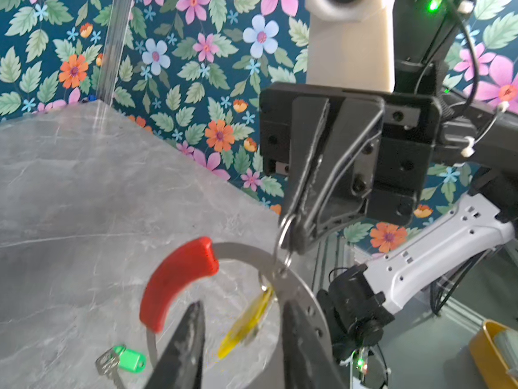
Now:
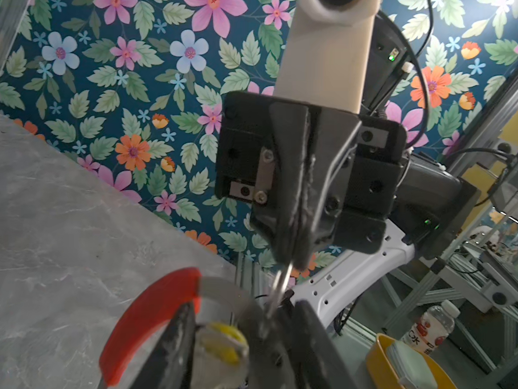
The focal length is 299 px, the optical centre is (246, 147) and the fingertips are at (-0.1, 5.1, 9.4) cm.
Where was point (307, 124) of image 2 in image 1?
[324, 116]
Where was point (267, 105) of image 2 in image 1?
[291, 100]
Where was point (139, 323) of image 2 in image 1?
[165, 287]
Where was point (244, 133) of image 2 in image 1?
[276, 123]
